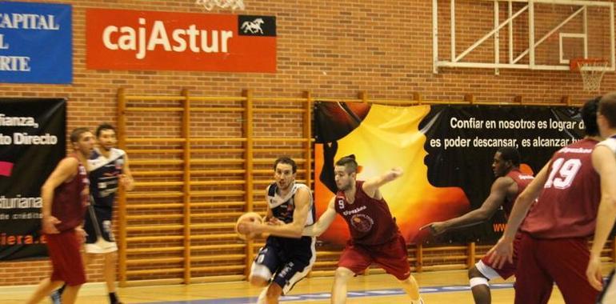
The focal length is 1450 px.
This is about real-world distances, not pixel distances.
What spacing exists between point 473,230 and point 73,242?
11067mm

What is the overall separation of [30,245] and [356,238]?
262 inches

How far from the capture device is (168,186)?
2001 cm

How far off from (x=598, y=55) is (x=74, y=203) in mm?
13415

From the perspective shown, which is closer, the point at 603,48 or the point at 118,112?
the point at 118,112

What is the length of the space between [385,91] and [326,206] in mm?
2130

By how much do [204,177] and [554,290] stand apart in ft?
16.8

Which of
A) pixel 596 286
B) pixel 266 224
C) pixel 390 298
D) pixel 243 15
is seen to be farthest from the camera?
pixel 243 15

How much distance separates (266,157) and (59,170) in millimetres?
8463

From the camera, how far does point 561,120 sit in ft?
78.1

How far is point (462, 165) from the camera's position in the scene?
22.8 metres

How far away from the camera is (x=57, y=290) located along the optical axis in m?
14.7

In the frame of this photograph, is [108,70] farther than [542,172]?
Yes

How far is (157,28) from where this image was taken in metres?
20.0

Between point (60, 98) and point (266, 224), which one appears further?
point (60, 98)

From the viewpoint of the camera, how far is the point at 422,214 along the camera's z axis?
73.6 feet

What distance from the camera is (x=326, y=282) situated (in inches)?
809

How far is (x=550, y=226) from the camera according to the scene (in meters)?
8.35

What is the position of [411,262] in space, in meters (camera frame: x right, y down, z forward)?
(1.61, 1.71, 22.53)

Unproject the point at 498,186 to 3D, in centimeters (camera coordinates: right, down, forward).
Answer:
(165, 30, 1248)

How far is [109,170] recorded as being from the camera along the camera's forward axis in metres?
16.2

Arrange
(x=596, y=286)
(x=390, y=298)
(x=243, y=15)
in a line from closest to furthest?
(x=596, y=286)
(x=390, y=298)
(x=243, y=15)

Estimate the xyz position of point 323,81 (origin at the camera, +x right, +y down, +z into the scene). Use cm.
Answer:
(23, -106, 2160)
